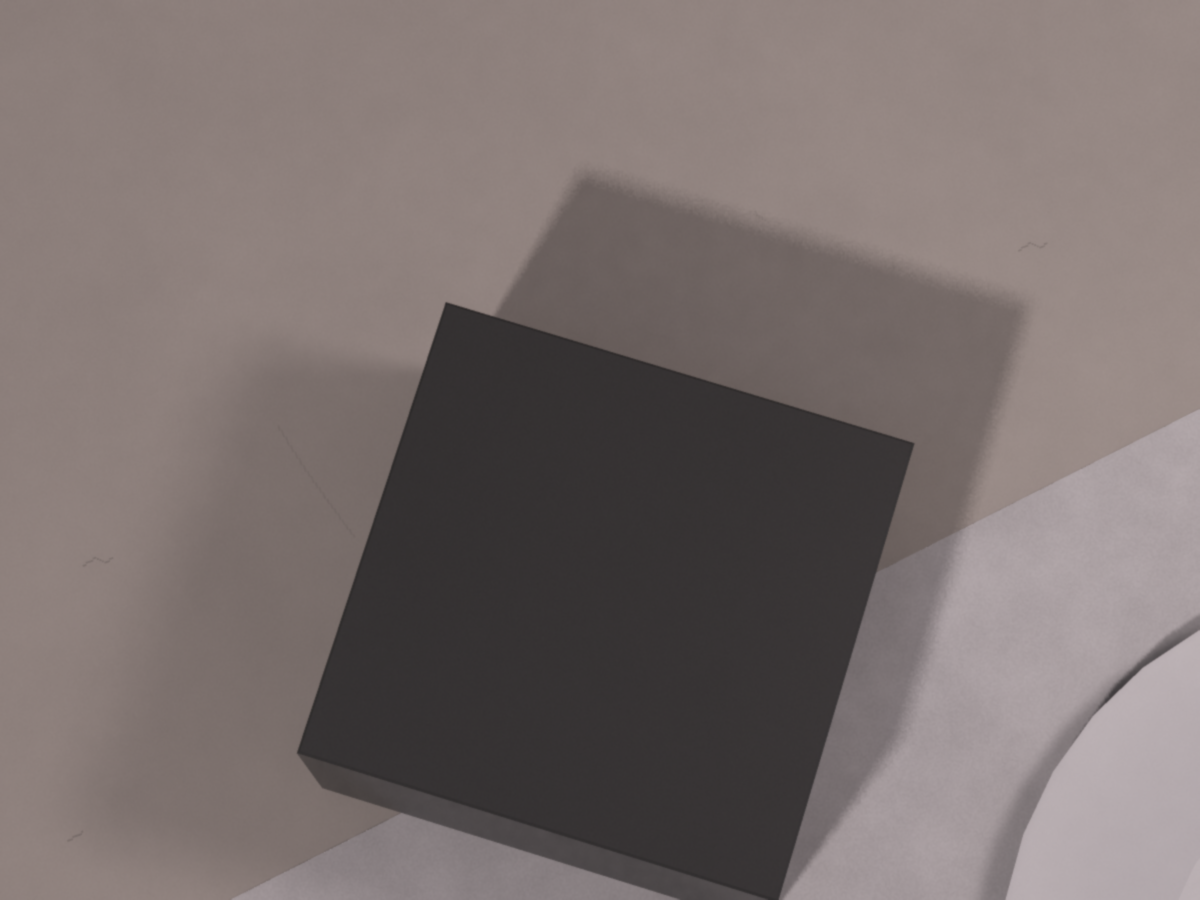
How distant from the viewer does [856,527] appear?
937 mm

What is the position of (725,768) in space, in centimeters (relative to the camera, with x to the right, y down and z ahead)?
(3.4, 8.7, 92.3)

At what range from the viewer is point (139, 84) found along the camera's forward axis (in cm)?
105.6

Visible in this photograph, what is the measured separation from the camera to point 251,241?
1.045 metres

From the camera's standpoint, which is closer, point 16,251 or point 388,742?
point 388,742

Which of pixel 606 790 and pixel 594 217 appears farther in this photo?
pixel 594 217

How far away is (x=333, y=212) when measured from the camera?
104.7 centimetres

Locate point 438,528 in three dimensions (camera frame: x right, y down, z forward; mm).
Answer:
(-45, 22, 937)

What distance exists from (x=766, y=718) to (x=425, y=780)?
94 mm

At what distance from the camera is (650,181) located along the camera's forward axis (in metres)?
1.049

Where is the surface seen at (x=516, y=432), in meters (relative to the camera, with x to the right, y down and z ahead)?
(-0.023, -0.005, 0.943)

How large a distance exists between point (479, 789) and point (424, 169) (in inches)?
8.69

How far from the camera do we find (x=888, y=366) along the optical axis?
1.036 m

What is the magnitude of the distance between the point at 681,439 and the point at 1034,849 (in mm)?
164

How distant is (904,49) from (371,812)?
0.288 m

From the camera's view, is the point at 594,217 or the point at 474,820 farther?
the point at 594,217

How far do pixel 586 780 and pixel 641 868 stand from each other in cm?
3.6

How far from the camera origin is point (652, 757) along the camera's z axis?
0.924m

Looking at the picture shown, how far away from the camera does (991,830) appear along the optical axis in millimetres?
1006

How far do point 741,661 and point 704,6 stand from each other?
0.775ft

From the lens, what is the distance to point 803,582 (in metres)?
0.934
